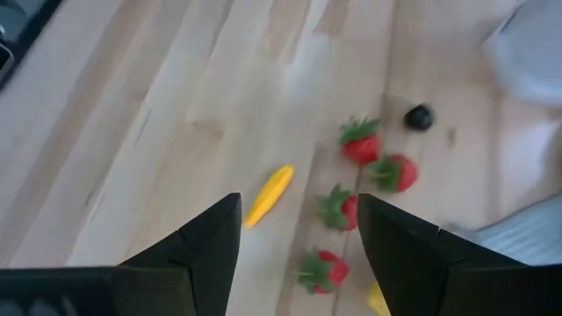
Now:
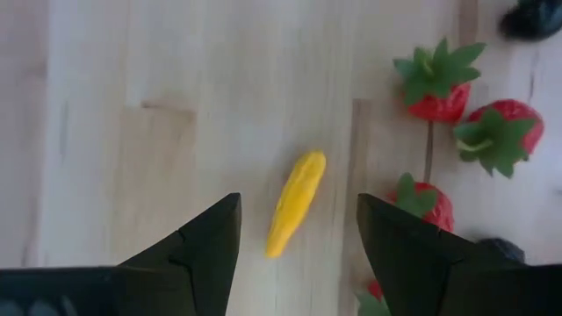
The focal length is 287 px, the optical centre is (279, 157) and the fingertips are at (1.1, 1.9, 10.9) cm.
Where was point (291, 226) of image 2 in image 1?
[264, 208]
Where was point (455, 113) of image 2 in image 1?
[369, 155]
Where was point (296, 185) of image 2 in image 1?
[273, 182]
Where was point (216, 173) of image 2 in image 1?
[226, 171]
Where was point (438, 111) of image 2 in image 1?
[359, 152]
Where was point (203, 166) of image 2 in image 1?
[218, 169]
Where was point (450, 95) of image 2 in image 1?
[364, 142]
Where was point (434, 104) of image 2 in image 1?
[356, 146]
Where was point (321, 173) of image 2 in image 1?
[290, 177]
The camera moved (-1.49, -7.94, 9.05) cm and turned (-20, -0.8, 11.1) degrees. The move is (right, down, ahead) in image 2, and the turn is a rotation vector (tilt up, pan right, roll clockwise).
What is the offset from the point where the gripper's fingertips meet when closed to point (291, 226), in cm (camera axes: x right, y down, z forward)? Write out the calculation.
Match in image 1: (264, 208)
Lens distortion: small
Corrected for the turn = (264, 208) rotated by (20, 0.8, -11.1) degrees = (268, 109)
Shift in y = 109 - 226 = -117 px
Pixels from centre = 109 - 157 = -48 px
Depth = (focal length · move down - pixels from centre · move ahead) / shift = (287 · (-7.94) - (-48) · 9.05) / (-117) = (-2278.78 - (-434.4)) / (-117) = -1844.38 / (-117) = 15.8 cm
Right of the camera = (x - centre x) · depth / focal length = (291 - 279) · 15.8 / 287 = 0.7 cm
Down from the camera = (y - centre y) · depth / focal length = (226 - 157) · 15.8 / 287 = 3.8 cm
Offset = (right, down, depth) - fingertips = (0.7, 3.8, 15.8) - (1.1, 1.9, 10.9) = (-0.4, 1.9, 4.9) cm
If I closed now, would that point be between the fingertips? no
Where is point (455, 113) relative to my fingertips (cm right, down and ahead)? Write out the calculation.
Match in image 1: (369, 155)
Lens distortion: small
Corrected for the turn = (369, 155) rotated by (20, 0.8, -11.1) degrees = (368, 31)
Shift in x = 368 - 455 = -87 px
Pixels from centre = 368 - 279 = 89 px
Depth = (focal length · move right - pixels from centre · move ahead) / shift = (287 · (-1.49) - 89 · 9.05) / (-87) = (-427.63 - 805.45) / (-87) = -1233.08 / (-87) = 14.2 cm
Right of the camera ≈ 8.9 cm
Down from the camera ≈ -2.2 cm
Offset = (right, down, depth) - fingertips = (8.9, -2.2, 14.2) - (1.1, 1.9, 10.9) = (7.8, -4.1, 3.3) cm
If I closed now, would that point be between the fingertips? no
